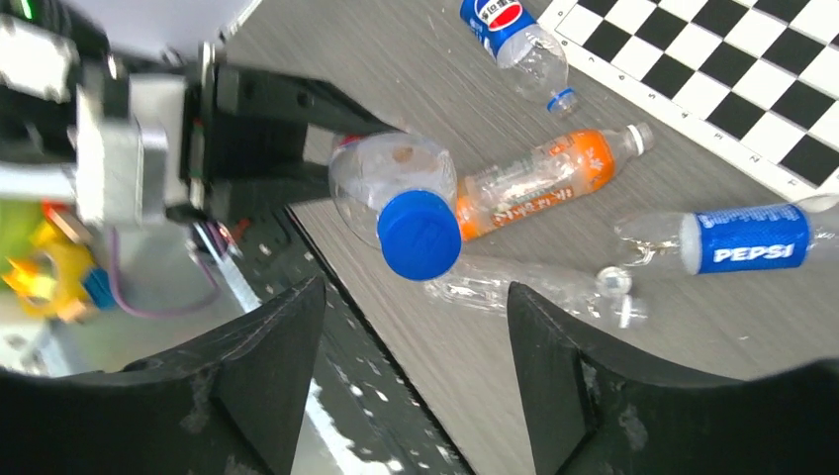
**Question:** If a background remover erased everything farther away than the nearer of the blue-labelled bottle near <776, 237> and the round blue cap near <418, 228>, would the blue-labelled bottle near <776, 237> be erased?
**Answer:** Yes.

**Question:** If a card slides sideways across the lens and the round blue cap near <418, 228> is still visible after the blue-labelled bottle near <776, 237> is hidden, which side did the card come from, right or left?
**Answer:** Right.

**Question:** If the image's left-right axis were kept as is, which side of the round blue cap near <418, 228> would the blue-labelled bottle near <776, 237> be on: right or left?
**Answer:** Right.

